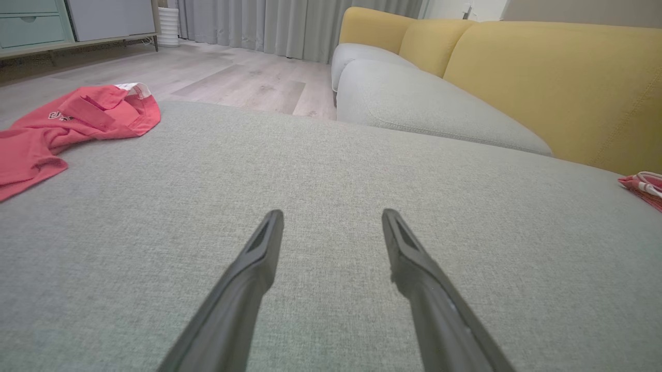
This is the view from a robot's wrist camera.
What distance is the surface at (226, 100) from the camera at (centimeters)? 152.0
Depth check: which is nearer the camera, the surface at (57, 27) or the surface at (435, 110)? surface at (435, 110)
Is the surface at (522, 328) nearer to the camera than the surface at (226, 169), or the other way round? surface at (522, 328)
